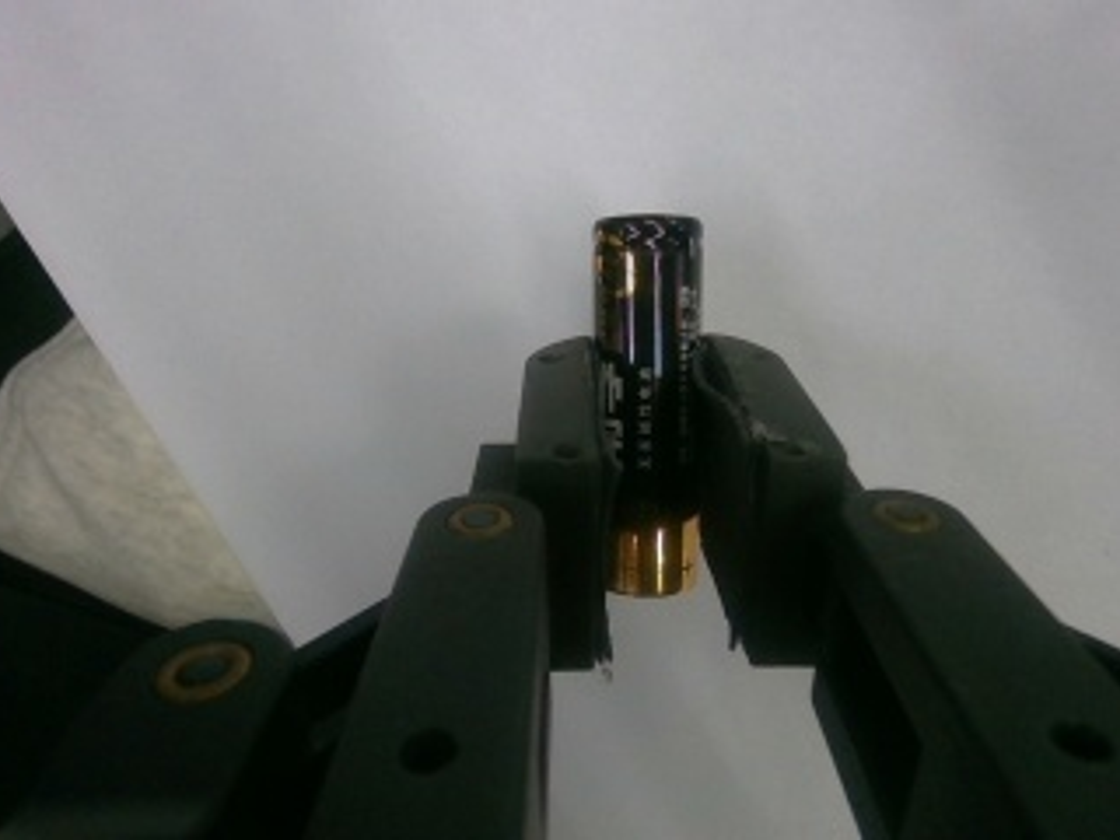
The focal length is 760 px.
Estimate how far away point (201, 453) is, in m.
0.136
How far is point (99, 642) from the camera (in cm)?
24.7
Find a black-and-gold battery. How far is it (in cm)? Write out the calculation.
Location: (645, 264)
Opposite edges: (649, 215), (649, 593)
Size in the image = 593 - 215 = 378 px
Real size: about 4.8 cm
Distance from the camera = focal length * real size / size in the image = 760 * 4.8 / 378 = 9.7 cm
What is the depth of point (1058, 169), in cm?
11.7
